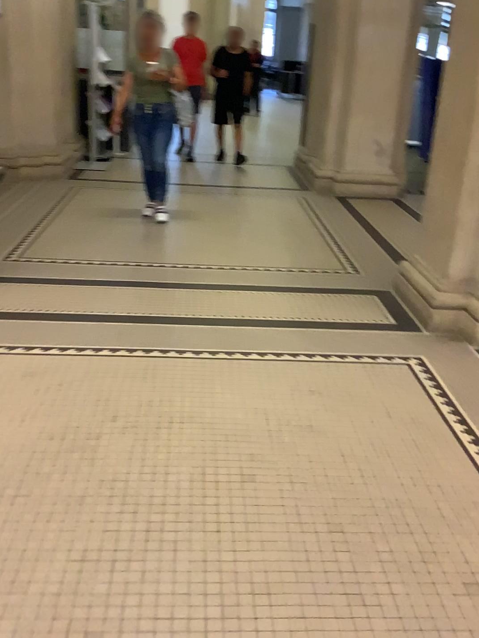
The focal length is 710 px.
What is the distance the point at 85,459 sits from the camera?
102 inches

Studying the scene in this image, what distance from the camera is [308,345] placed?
369cm

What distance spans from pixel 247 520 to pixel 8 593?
0.74m

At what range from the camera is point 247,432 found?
2.84 metres

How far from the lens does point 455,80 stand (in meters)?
3.72

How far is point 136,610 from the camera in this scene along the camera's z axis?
194cm

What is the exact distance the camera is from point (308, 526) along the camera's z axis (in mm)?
2305

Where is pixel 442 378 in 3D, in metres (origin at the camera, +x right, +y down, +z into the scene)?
(0.96, 0.28, 3.40)

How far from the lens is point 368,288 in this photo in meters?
4.55

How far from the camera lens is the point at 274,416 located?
9.79 ft

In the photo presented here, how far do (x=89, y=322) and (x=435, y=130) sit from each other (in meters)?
2.17

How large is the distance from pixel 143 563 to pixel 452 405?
161 centimetres

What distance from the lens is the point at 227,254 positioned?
4.88 m

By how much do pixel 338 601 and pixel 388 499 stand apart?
0.54m

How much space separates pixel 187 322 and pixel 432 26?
210 centimetres

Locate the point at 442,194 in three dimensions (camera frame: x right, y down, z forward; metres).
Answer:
(1.14, -0.70, 3.96)

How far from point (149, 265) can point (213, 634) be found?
304 cm

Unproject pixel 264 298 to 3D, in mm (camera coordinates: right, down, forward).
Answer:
(147, -122, 4259)
